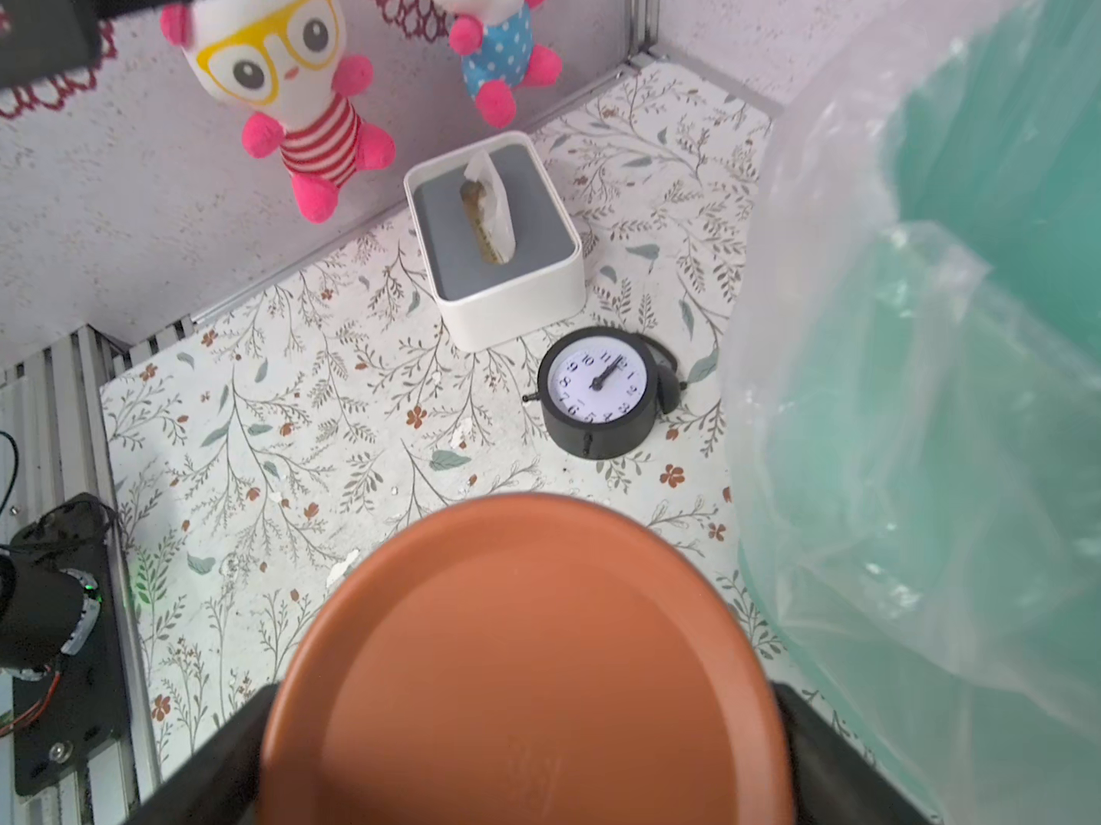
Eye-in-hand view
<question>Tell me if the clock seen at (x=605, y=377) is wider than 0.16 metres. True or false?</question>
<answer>False</answer>
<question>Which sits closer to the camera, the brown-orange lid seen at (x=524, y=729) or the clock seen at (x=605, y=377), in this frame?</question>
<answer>The nearer one is the brown-orange lid.</answer>
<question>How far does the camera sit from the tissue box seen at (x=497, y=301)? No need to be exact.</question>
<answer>About 41 centimetres from the camera.</answer>
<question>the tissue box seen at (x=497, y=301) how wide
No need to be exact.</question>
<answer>Probably around 13 centimetres.</answer>
